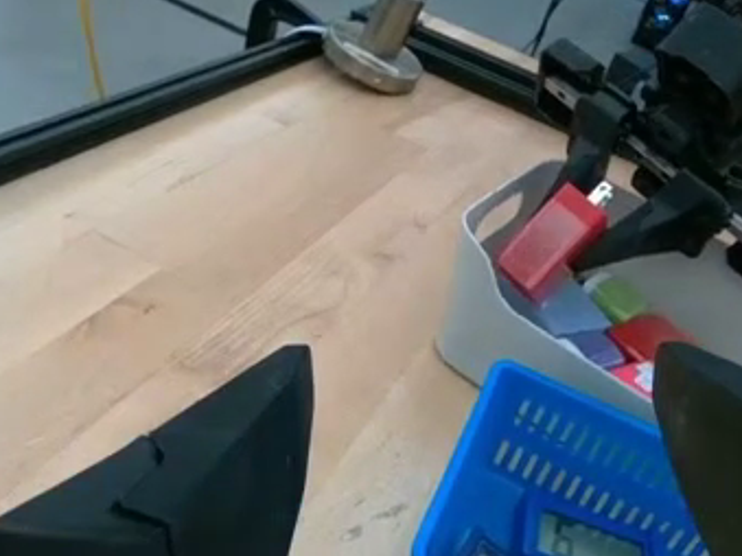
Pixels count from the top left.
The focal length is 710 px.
Which side, right or left, should the arm veer to deliberately nudge the red plug block seen at (567, 224)?
Right
To bring the red plug block seen at (567, 224) within the gripper's grasp, should the gripper travel toward the camera image's left side?
No
